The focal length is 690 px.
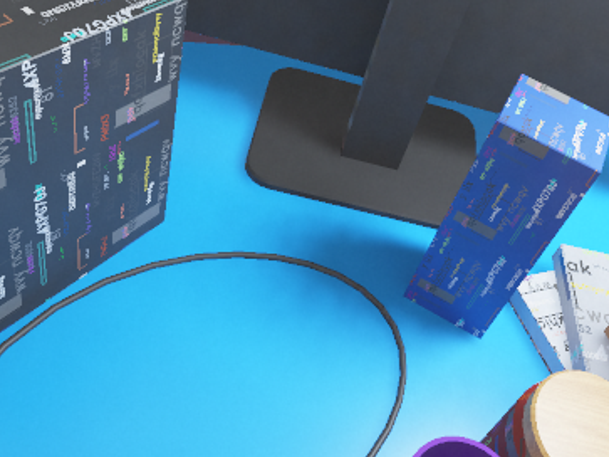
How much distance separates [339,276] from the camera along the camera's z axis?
1.820ft

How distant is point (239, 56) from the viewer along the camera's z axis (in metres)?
0.713

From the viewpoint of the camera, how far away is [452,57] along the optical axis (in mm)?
568

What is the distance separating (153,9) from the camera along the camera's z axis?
0.387m

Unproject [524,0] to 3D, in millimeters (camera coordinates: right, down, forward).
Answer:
(173, -179, 518)

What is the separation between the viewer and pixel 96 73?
384 millimetres

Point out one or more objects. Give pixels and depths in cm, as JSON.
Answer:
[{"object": "box", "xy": [510, 204], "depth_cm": 44.9}]

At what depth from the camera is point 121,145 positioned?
17.60 inches

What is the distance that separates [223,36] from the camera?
58.5cm

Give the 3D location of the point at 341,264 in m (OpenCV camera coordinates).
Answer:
(0.030, 0.029, 0.568)

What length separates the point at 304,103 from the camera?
2.204 feet
